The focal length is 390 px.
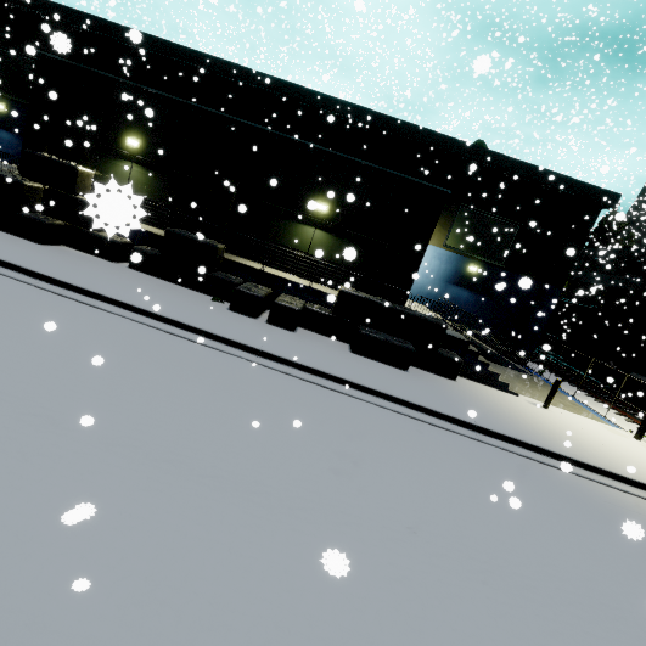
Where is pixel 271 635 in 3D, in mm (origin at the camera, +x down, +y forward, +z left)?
(2833, 3513, 468)

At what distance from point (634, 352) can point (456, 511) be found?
83.2 feet

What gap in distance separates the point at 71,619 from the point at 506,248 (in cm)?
2547

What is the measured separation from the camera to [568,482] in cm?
943

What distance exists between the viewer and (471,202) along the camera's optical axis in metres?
23.3

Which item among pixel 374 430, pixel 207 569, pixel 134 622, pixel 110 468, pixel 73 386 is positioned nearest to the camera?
pixel 134 622

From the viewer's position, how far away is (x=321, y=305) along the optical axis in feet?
48.4

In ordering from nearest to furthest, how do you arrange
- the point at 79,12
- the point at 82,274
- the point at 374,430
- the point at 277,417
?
the point at 277,417 → the point at 374,430 → the point at 82,274 → the point at 79,12

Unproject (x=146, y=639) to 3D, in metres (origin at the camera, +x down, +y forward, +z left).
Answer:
(2.58, 3.12, 1.44)

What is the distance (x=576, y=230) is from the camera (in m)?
22.9

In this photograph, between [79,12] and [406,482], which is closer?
[406,482]

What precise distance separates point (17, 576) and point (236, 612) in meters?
1.91

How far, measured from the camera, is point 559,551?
647 centimetres

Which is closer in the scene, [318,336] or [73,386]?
[73,386]

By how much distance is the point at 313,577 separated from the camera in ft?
14.1

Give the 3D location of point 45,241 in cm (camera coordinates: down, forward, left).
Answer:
(-275, 1283, 941)

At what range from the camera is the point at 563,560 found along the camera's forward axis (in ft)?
20.6

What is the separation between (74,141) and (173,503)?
17.0m

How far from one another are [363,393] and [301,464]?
164 inches

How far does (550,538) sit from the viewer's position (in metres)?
6.77

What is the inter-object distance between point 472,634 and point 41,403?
6.21 meters

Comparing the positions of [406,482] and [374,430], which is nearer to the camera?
[406,482]

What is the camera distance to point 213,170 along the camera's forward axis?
15.6 metres
